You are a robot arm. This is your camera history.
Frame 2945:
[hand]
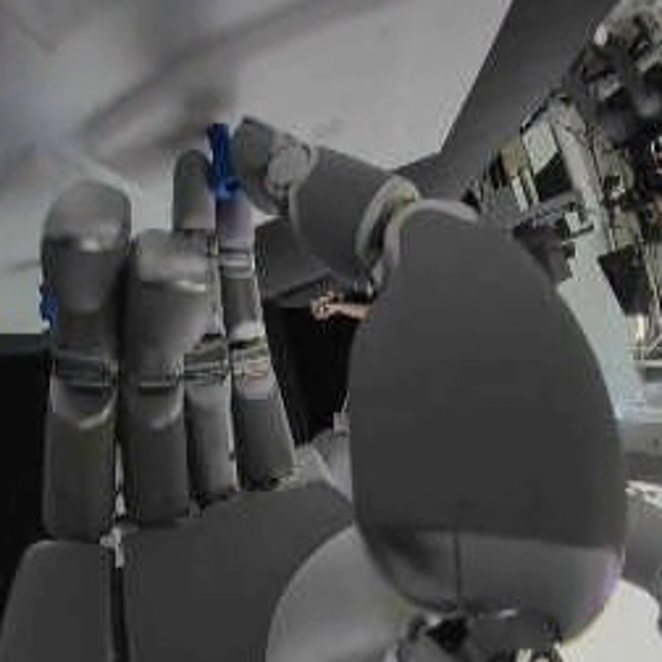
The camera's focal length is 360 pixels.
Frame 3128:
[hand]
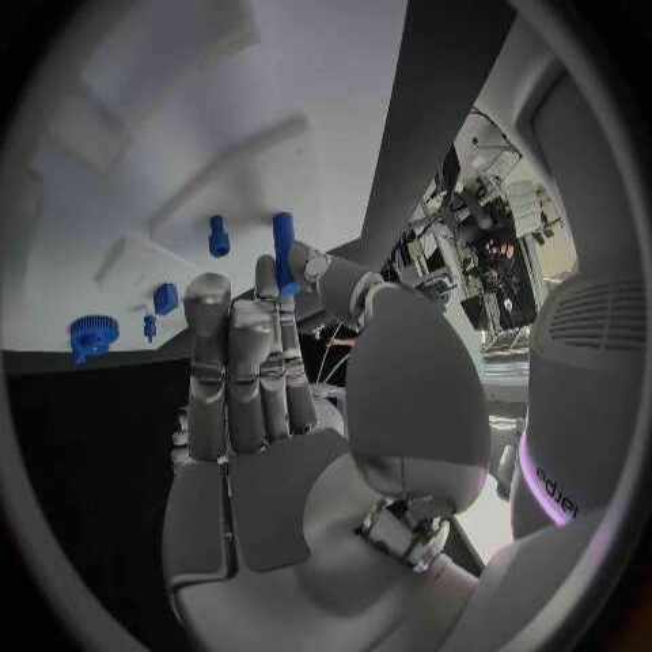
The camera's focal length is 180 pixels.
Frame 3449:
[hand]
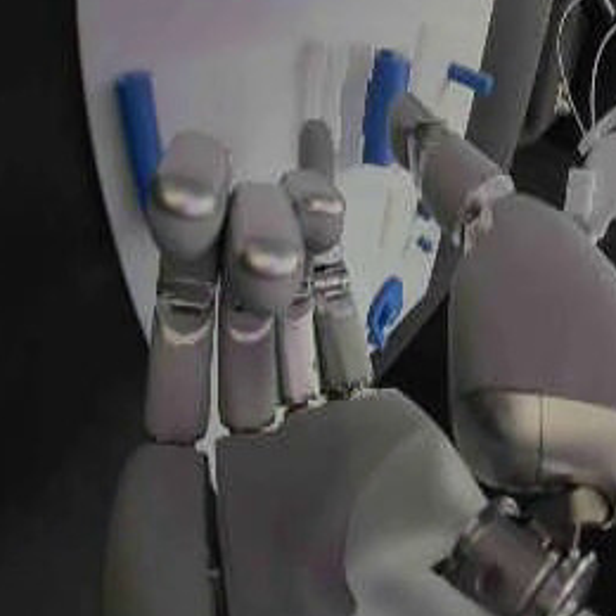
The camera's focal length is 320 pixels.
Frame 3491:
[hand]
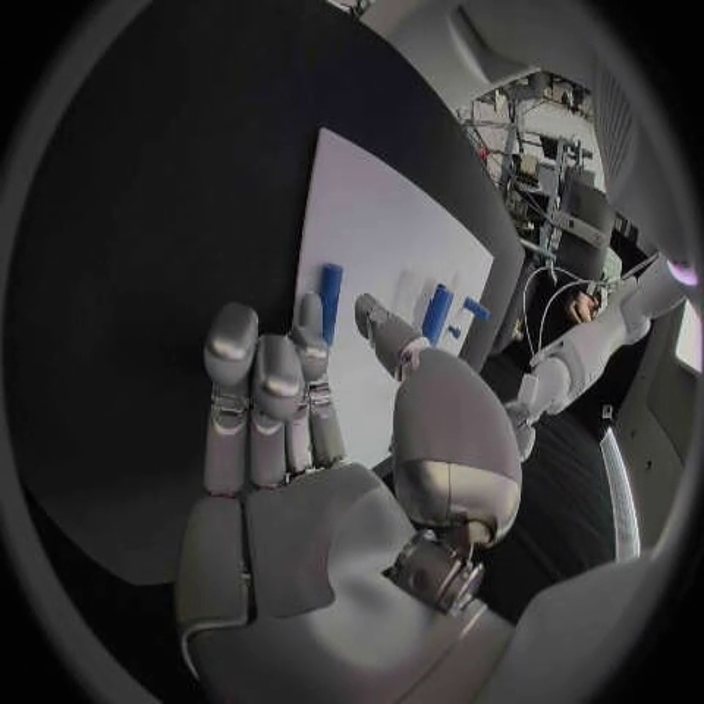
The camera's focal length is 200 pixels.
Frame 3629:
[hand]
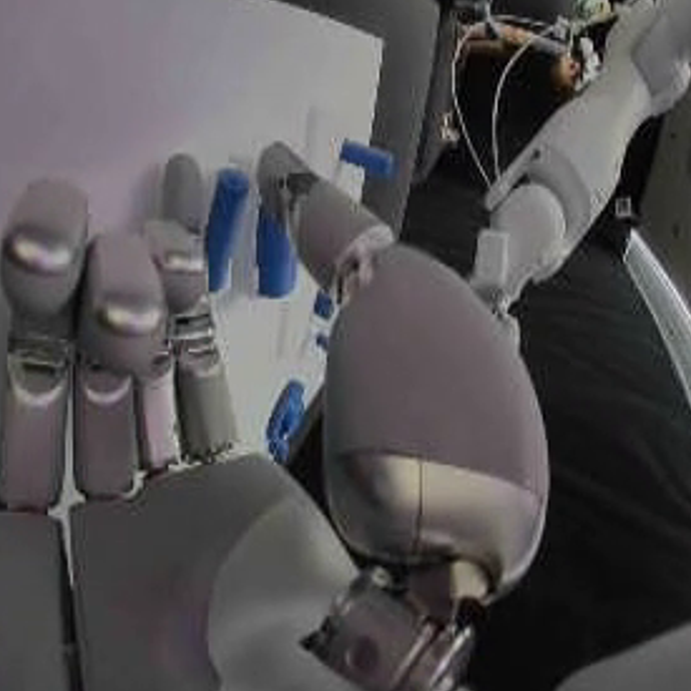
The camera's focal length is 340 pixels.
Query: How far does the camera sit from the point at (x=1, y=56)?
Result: 41 mm.
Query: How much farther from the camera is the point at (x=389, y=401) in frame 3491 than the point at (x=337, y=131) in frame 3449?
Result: 94 mm.
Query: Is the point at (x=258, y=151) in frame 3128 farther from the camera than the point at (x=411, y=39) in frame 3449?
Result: Nope.
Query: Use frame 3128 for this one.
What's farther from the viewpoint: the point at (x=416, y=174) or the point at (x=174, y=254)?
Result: The point at (x=416, y=174).
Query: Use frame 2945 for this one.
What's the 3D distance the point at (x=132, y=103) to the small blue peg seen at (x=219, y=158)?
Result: 33 mm.
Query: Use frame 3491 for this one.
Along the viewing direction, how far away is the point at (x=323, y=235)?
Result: 129 mm.
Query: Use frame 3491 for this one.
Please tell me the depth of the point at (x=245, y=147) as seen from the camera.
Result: 80 mm.
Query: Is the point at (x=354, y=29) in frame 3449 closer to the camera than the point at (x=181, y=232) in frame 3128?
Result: Nope.
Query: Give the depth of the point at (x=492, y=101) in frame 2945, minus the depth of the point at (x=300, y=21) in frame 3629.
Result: 30 mm.
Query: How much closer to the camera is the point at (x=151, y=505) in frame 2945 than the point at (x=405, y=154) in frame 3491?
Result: 55 mm.
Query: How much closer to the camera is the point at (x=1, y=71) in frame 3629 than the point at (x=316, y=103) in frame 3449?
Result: 129 mm.
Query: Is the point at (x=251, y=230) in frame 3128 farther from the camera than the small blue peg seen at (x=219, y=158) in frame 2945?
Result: Yep.
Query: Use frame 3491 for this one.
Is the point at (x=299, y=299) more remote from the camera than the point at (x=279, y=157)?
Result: Yep.
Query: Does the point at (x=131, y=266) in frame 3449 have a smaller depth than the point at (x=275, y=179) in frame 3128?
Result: Nope.
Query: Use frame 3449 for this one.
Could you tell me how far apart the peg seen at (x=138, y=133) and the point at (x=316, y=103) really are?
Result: 109 mm.
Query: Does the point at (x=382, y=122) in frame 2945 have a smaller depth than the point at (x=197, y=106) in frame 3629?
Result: Nope.
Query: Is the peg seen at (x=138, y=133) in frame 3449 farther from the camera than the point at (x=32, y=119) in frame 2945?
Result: Yep.
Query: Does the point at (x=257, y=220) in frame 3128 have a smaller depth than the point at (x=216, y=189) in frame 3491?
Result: Nope.
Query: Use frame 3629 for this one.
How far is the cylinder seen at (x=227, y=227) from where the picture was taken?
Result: 140 mm.
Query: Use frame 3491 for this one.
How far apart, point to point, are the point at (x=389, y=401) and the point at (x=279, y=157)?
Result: 271 mm.
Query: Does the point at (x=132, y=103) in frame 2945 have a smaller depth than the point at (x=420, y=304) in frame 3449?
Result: Yep.
